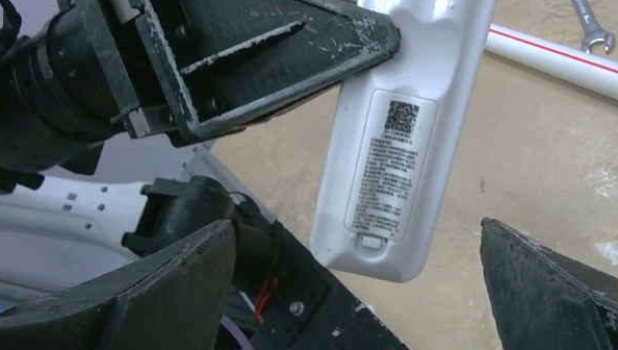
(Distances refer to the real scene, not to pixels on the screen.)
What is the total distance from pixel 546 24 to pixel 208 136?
0.352 m

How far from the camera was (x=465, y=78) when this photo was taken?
15.8cm

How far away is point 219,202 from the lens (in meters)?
0.425

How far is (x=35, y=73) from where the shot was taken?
0.209 meters

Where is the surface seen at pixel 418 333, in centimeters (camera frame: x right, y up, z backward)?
(8.6, -12.3, -34.9)

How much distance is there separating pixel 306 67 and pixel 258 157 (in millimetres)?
451

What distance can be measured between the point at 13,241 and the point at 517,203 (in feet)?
2.099

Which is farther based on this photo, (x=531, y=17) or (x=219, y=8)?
(x=531, y=17)

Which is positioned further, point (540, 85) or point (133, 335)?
point (540, 85)

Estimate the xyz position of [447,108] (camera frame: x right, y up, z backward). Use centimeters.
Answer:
(5.1, 2.4, -16.0)

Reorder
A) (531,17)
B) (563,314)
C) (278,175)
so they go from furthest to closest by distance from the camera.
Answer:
1. (278,175)
2. (531,17)
3. (563,314)

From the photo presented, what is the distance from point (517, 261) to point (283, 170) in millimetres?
457

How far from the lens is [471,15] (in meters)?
0.151

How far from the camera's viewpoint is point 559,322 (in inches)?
3.39

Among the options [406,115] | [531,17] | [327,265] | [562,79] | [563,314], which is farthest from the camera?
[531,17]

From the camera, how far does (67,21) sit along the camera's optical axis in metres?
0.198

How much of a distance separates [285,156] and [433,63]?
41.9cm

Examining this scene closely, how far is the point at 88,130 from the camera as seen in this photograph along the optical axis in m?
0.224

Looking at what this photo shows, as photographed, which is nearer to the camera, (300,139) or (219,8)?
(219,8)

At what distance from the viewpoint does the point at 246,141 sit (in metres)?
0.648

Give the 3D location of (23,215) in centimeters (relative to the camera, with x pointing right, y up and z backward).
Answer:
(-24.6, -3.4, -42.3)

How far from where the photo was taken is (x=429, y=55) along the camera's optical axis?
0.508 feet

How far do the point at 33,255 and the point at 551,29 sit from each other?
0.702 metres
